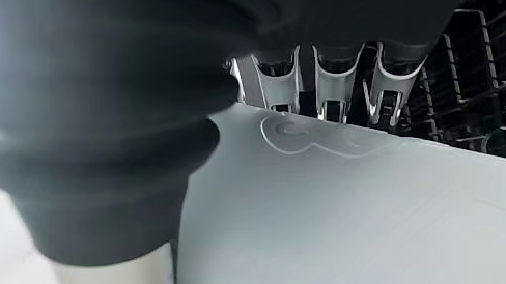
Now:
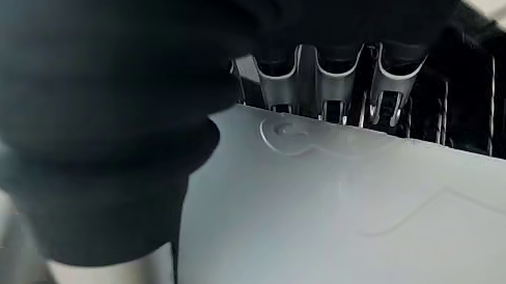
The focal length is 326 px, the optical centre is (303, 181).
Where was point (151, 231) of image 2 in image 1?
on the gripper
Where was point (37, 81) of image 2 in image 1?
on the gripper
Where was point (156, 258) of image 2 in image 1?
on the gripper
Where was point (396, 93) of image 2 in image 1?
on the gripper
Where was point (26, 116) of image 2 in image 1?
on the gripper
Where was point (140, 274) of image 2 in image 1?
on the gripper
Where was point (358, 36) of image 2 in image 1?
on the gripper
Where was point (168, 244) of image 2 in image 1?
on the gripper
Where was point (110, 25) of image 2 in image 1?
on the gripper
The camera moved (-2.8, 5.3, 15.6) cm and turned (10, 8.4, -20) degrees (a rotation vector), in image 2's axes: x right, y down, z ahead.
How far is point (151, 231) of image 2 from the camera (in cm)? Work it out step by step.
In image 1: it moves with the camera, so can't triangulate
Depth ≈ 6.3 cm
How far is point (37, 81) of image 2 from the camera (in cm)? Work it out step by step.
In image 1: it moves with the camera, so can't triangulate
Depth ≈ 4.2 cm
